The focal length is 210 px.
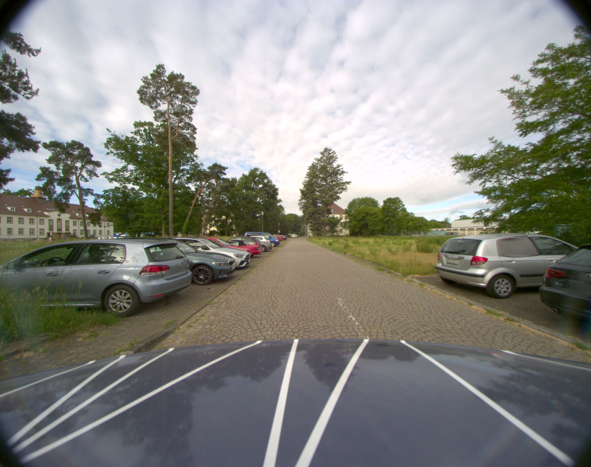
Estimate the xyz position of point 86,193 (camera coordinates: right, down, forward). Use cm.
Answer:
(-4649, -947, 4596)

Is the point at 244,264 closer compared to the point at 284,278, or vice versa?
the point at 284,278

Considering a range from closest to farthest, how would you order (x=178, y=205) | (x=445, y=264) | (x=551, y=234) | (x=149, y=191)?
(x=445, y=264) → (x=551, y=234) → (x=149, y=191) → (x=178, y=205)

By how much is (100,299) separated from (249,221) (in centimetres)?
7365

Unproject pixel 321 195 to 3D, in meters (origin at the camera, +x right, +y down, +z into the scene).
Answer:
(7.56, -12.45, 63.92)

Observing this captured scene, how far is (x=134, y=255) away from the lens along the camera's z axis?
13.5 feet

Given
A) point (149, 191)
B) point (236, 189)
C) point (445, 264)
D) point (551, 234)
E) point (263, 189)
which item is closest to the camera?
point (445, 264)

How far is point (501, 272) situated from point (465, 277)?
0.66 metres

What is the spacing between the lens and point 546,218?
307 inches

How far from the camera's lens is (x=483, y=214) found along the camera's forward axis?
910 cm

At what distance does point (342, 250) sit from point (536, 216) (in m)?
11.7

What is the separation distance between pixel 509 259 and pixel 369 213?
6787cm

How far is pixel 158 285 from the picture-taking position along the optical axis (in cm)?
416

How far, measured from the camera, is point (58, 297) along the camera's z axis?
12.2 feet

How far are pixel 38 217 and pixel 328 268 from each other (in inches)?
4691

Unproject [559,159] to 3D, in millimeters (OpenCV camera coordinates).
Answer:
(8694, -2526, 6867)

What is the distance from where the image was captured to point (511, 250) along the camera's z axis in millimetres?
4895

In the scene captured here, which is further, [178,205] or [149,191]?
[178,205]

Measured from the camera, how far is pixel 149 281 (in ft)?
13.2

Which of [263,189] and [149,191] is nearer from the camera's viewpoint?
[149,191]

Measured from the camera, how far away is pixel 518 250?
16.2 ft

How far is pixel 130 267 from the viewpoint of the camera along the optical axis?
3988mm

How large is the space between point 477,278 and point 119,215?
83.6 m
